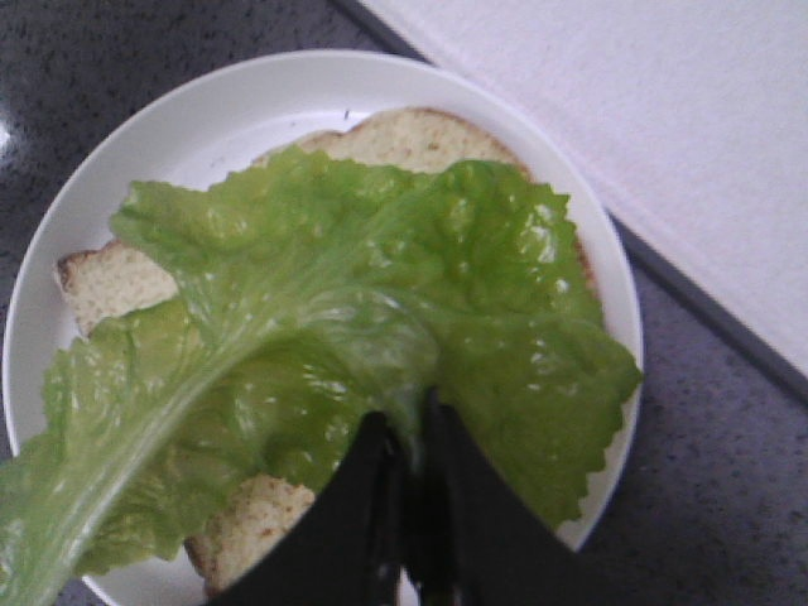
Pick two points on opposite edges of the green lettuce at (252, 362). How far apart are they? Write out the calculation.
Actual span ≈ 13.2 cm
Endpoints: (45, 395), (600, 309)
Apparent span = sqrt((600 - 45)^2 + (395 - 309)^2) = 562 px
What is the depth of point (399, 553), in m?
0.075
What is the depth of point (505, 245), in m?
0.157
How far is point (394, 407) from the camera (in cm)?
11.3
